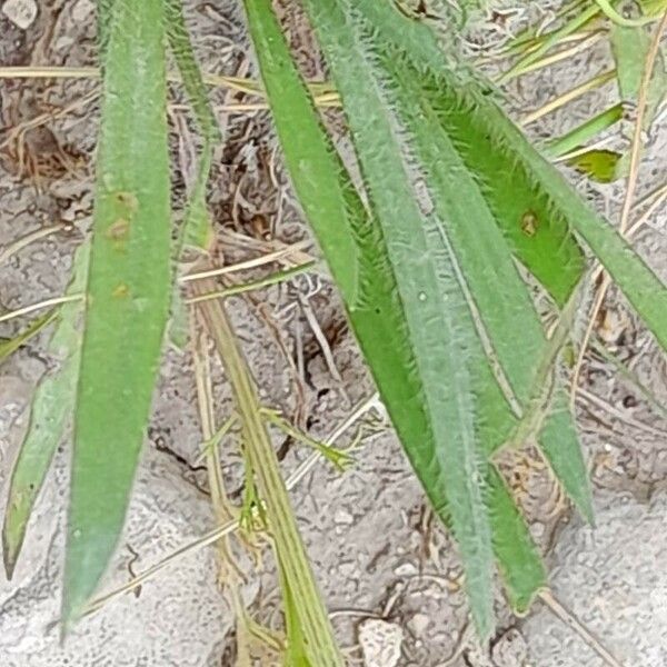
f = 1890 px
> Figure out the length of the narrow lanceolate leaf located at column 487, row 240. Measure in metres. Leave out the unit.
0.068
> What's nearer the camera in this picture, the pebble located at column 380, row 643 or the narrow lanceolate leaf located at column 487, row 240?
narrow lanceolate leaf
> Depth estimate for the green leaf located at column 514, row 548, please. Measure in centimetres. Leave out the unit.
24.2
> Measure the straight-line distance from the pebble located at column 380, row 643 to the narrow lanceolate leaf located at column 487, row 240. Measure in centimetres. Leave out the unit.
7.7
